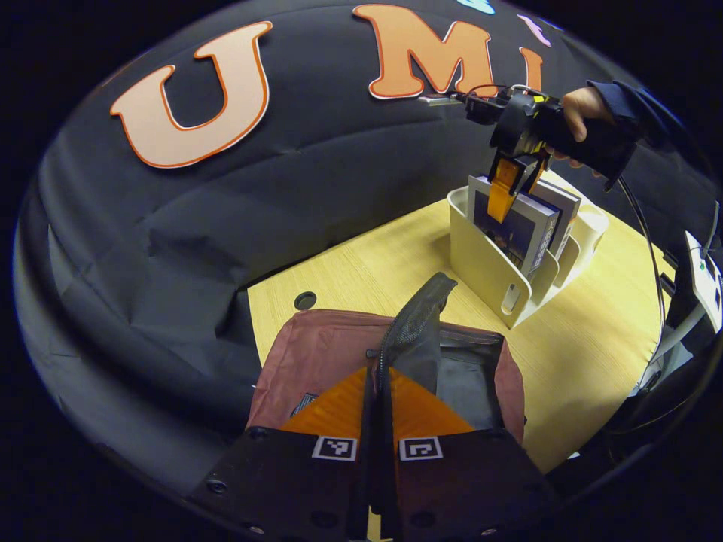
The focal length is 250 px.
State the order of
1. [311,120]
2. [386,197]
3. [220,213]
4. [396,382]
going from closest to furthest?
[396,382] → [311,120] → [220,213] → [386,197]

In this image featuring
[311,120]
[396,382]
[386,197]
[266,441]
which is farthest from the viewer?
[386,197]

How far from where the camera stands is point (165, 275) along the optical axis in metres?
0.432

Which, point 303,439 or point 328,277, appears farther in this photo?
point 328,277

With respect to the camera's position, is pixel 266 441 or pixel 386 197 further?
pixel 386 197

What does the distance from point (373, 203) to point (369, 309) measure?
0.963 feet

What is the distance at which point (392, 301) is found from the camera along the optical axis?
495 millimetres

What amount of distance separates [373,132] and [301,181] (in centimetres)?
18.3

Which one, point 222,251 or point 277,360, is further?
point 222,251

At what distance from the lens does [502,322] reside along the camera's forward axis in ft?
1.291

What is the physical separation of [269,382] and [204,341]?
0.235 m

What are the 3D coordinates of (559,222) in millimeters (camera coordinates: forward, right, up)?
(292, 327, 94)

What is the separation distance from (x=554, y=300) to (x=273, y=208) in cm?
63.4

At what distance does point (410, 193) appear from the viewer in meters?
0.602

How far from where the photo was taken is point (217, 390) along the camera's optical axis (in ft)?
1.347

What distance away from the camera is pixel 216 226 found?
0.440 meters

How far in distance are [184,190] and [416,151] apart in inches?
19.96

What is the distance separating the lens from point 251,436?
0.061 m

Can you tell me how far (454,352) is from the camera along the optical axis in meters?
0.311

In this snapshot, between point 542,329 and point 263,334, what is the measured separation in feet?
1.956

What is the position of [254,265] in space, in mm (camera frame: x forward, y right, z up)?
(576, -273, 17)

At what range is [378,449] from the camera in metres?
0.063

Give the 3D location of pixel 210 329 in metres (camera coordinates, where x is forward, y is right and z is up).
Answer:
(0.453, -0.342, -0.146)
